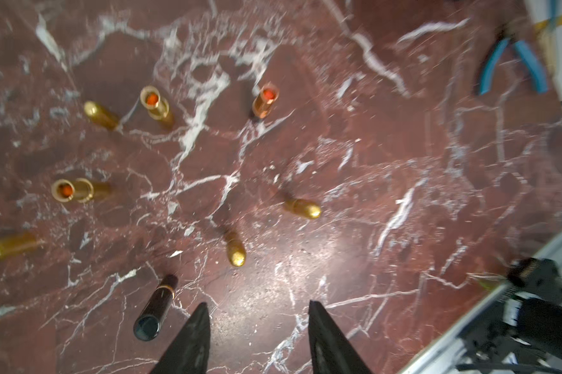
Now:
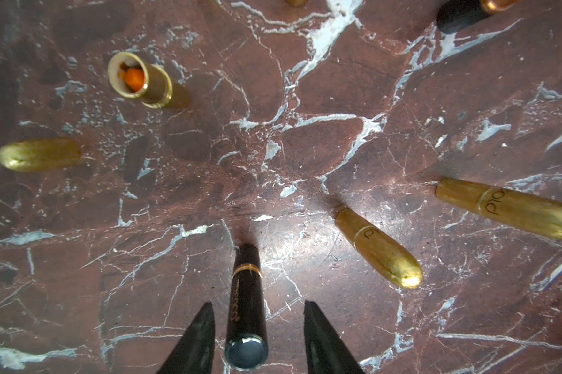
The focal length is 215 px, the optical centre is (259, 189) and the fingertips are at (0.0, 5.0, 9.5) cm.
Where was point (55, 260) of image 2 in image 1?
[16, 328]
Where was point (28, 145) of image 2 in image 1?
out of view
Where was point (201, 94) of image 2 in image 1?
[119, 184]
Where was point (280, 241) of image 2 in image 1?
[191, 267]
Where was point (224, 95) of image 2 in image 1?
[134, 181]
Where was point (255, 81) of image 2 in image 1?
[152, 169]
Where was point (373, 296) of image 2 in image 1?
[269, 290]
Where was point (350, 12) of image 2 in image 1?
[200, 123]
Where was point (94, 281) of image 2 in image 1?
[51, 337]
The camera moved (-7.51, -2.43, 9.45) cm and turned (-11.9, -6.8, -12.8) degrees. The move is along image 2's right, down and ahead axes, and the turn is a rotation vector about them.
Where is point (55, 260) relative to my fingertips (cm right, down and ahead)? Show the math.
Match in image 1: (16, 328)
Lens distortion: small, but non-square pixels can throw off triangulation
Estimated depth ≈ 16.9 cm
Right of the camera ≈ -16.1 cm
Down from the camera ≈ 5.2 cm
From the fingertips = (right, down, depth) - fingertips = (-16.1, 5.2, 16.9) - (0.0, 5.0, 9.5) = (-16.1, 0.2, 7.4) cm
Between the fingers? no
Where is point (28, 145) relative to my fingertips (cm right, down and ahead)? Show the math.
Match in image 1: out of view, so can't triangulate
Estimated depth ≈ 12.1 cm
Right of the camera ≈ -13.0 cm
Down from the camera ≈ -2.3 cm
From the fingertips = (right, down, depth) - fingertips = (-13.0, -2.3, 12.1) - (0.0, 5.0, 9.5) = (-13.0, -7.3, 2.6) cm
Between the fingers? no
